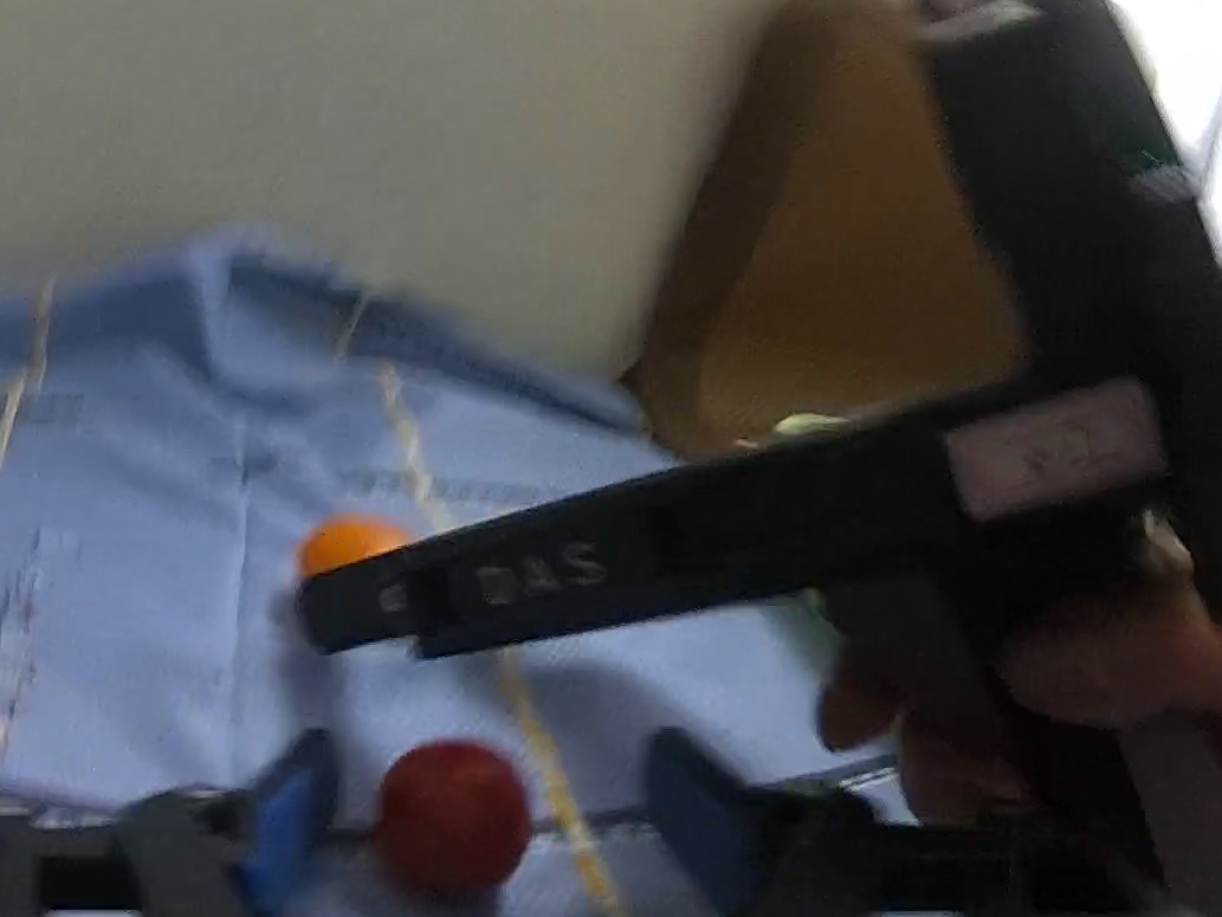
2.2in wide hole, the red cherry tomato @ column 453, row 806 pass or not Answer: yes
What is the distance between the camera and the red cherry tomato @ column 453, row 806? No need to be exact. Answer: 0.14m
